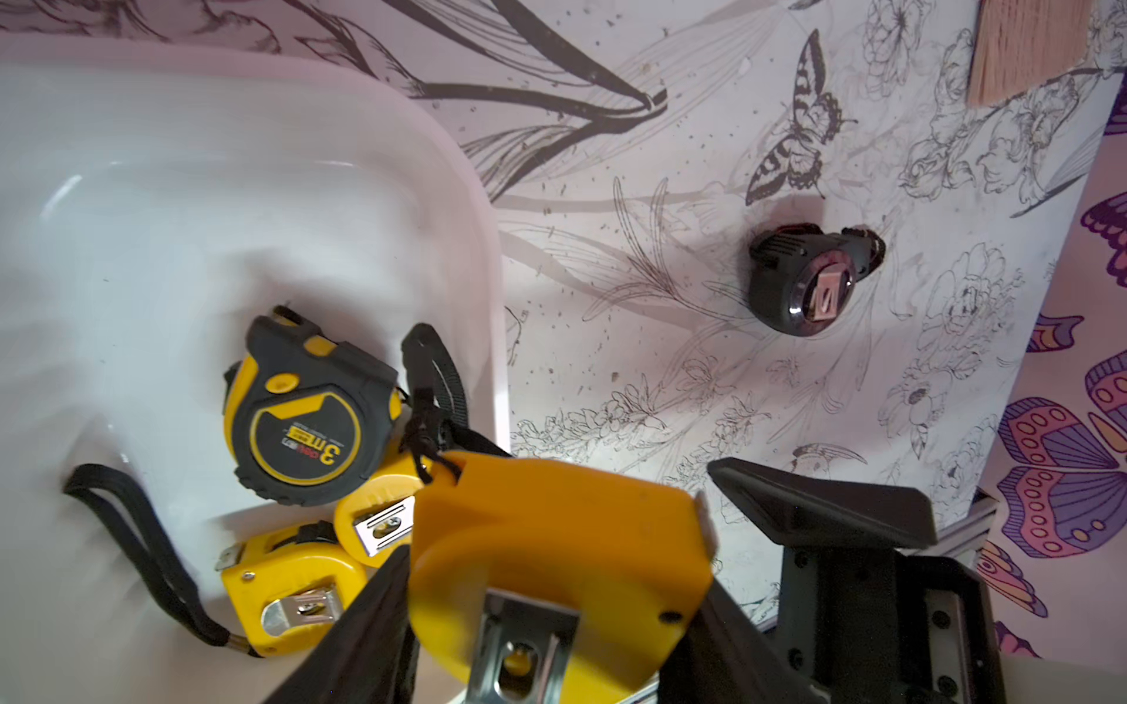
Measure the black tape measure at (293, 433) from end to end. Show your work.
Real span: about 6.5 cm
Edge pixels: (259, 495), (344, 342)
Span in the image = sqrt((344 - 259)^2 + (495 - 342)^2) = 175 px
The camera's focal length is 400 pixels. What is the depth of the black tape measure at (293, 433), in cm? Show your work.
Distance = focal length * real span / span in the image = 400 * 6.5 / 175 = 14.9 cm
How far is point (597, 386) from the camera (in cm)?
23.6
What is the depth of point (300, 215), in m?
0.160
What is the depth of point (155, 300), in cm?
15.2
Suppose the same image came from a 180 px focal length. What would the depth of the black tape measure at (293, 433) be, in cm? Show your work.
Distance = focal length * real span / span in the image = 180 * 6.5 / 175 = 6.7 cm
